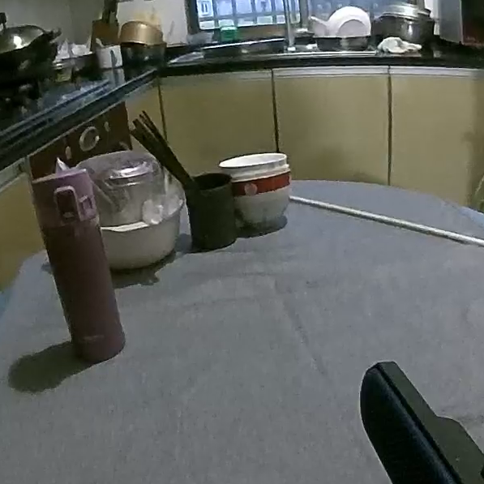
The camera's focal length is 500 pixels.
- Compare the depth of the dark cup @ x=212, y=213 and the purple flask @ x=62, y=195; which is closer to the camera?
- The purple flask.
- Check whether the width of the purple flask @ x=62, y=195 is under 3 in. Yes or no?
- Yes.
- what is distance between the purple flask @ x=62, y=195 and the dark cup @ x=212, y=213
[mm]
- About 342 mm.
